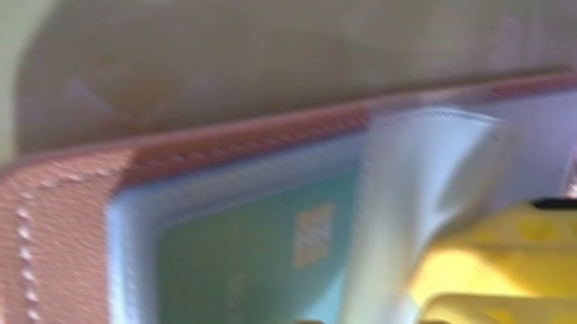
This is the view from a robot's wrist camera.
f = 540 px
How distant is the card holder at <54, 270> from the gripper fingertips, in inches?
2.0 inches.
